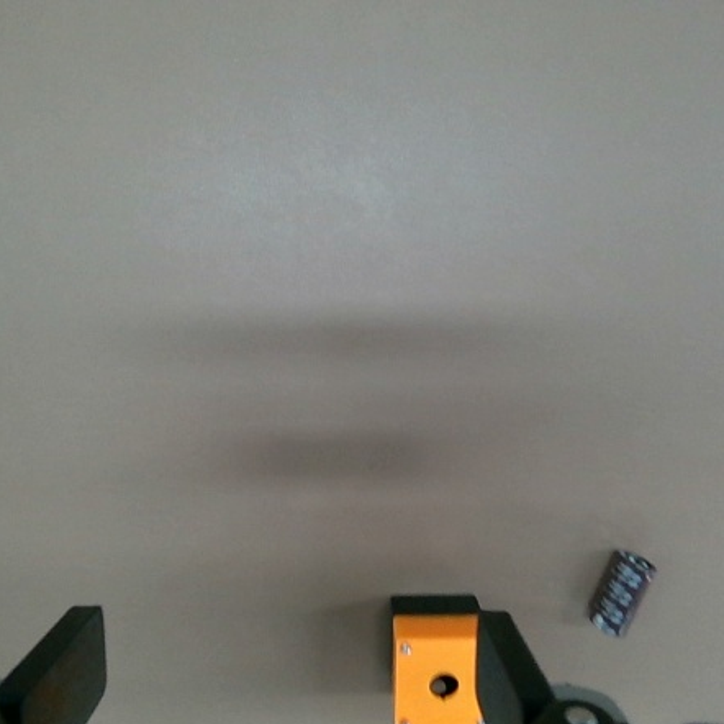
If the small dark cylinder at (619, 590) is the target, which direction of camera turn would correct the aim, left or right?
Right.
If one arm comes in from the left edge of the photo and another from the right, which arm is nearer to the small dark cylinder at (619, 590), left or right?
Right.
